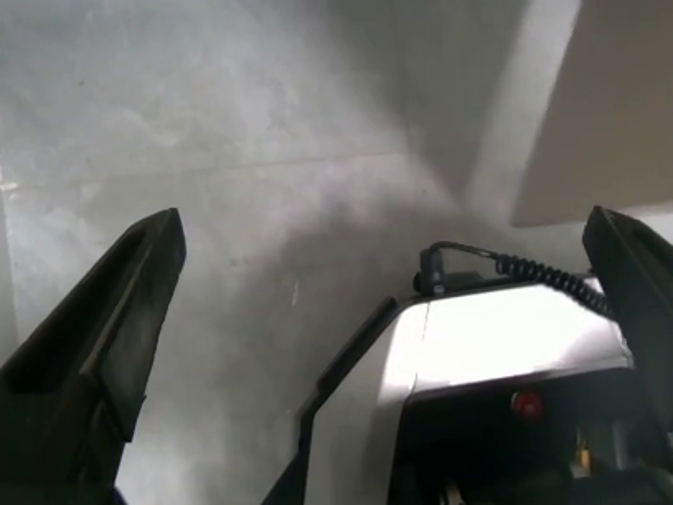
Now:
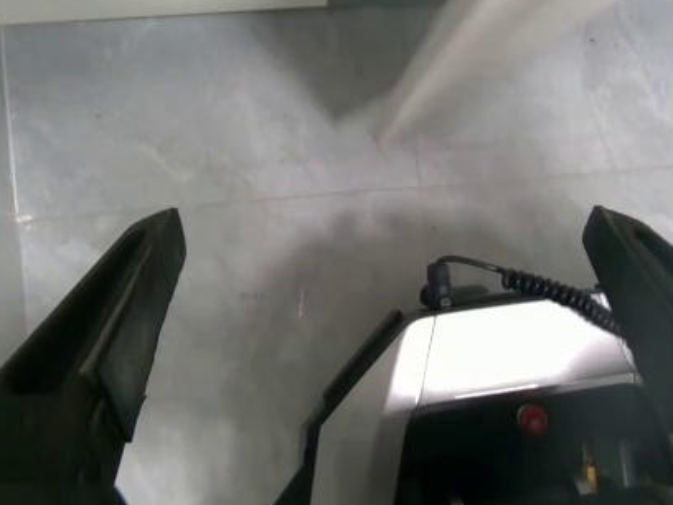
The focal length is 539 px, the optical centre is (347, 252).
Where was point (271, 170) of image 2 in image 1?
[259, 136]
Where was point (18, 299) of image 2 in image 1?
[5, 268]
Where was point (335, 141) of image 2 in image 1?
[324, 105]
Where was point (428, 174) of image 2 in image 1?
[418, 138]
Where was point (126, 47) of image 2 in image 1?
[108, 10]
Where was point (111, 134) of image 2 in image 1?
[95, 100]
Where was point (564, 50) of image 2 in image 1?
[555, 12]
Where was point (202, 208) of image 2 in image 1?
[189, 174]
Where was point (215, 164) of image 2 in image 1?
[202, 130]
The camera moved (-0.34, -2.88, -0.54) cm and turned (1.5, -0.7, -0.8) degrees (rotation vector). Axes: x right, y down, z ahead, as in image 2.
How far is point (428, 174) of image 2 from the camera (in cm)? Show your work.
Same point in image 1: (418, 138)
Lens distortion: small
Corrected for the turn = (418, 138) rotated by (-1.5, 0.7, 0.8) degrees = (426, 154)
Disparity in y = 154 - 174 = -20 px
Pixels from centre = 154 - 252 = -98 px
Depth = (focal length * move down - pixels from centre * move ahead) / disparity = (539 * (-2.88) - (-98) * (-0.54)) / (-20) = (-1552.32 - 52.92) / (-20) = -1605.24 / (-20) = 80.3 cm
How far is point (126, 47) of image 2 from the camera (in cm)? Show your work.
Same point in image 1: (108, 10)
Lens distortion: small
Corrected for the turn = (108, 10) rotated by (-1.5, 0.7, 0.8) degrees = (122, 25)
Disparity in y = 25 - 47 = -22 px
Pixels from centre = 25 - 252 = -227 px
Depth = (focal length * move down - pixels from centre * move ahead) / disparity = (539 * (-2.88) - (-227) * (-0.54)) / (-22) = (-1552.32 - 122.58) / (-22) = -1674.9 / (-22) = 76.1 cm
